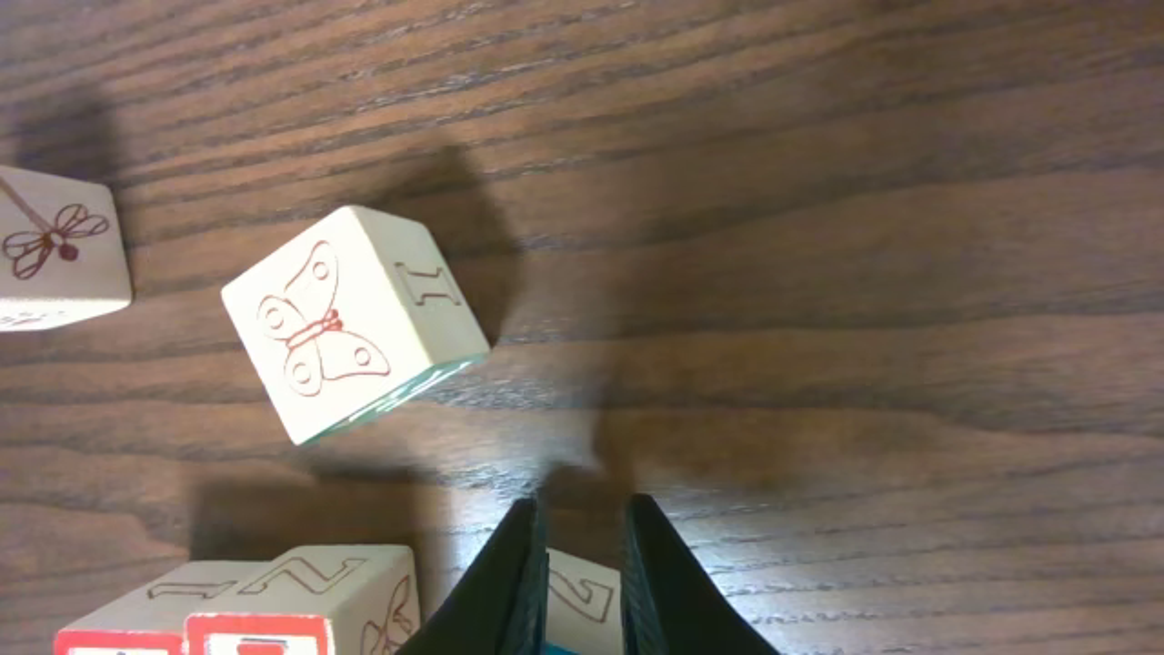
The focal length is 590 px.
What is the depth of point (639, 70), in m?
0.12
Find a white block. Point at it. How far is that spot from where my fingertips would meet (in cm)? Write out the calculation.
Where the fingertips would meet: pixel (575, 541), depth ≈ 9.5 cm
White block: pixel (324, 603), depth ≈ 10.4 cm
Ahead = object depth - fingertip depth = 10.4 - 9.5 = 0.9 cm
Right of the fingertips ≈ -4.4 cm
Down from the fingertips ≈ 1.5 cm
Distance = √(ahead² + right² + down²) = √(0.9² + (-4.4)² + 1.5²) = 4.7 cm
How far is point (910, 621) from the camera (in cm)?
10.8
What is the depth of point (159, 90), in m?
0.14
